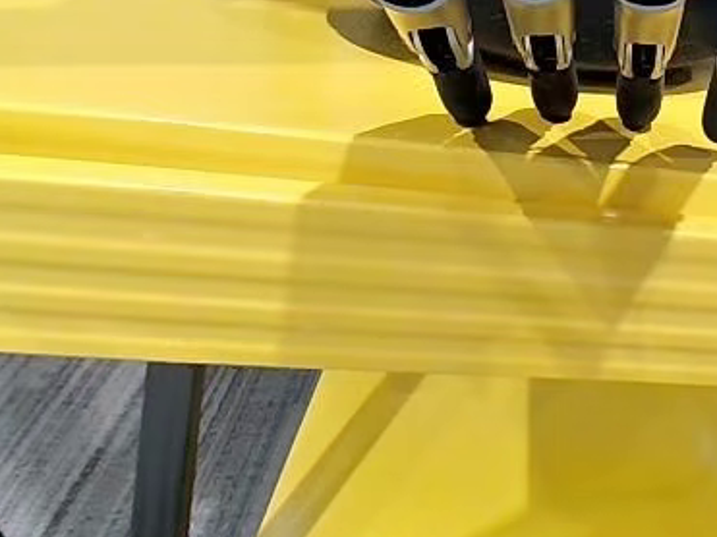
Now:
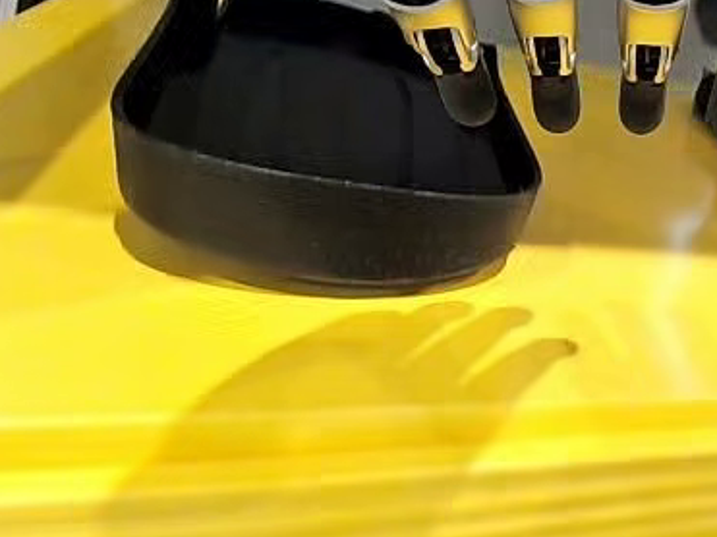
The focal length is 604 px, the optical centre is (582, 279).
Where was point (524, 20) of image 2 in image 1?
on the gripper
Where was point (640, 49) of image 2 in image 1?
on the gripper
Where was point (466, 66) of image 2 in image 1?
on the gripper
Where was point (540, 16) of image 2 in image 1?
on the gripper
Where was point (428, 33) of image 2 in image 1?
on the gripper
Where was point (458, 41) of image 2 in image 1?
on the gripper
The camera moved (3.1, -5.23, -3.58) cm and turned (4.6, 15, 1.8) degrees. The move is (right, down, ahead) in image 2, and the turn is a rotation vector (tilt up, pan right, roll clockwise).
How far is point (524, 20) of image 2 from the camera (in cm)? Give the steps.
In image 1: it moves with the camera, so can't triangulate
Depth by eye ≈ 16.3 cm
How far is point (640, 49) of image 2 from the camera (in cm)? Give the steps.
In image 1: it moves with the camera, so can't triangulate
Depth by eye ≈ 16.5 cm
